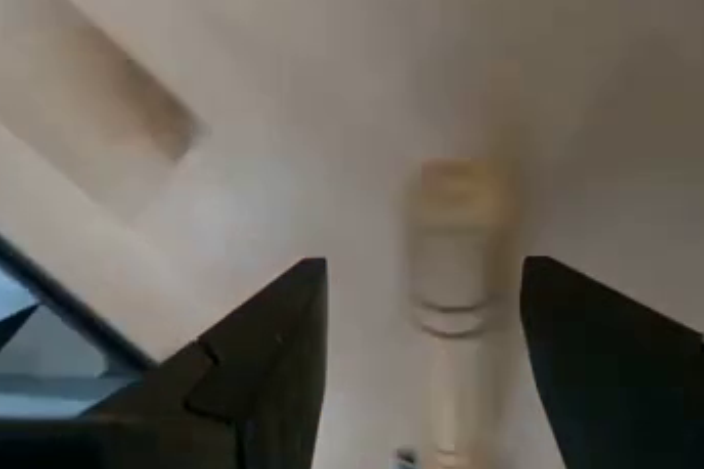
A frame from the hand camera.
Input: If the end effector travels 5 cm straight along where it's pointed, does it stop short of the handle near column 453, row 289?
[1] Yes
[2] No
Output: [2] No
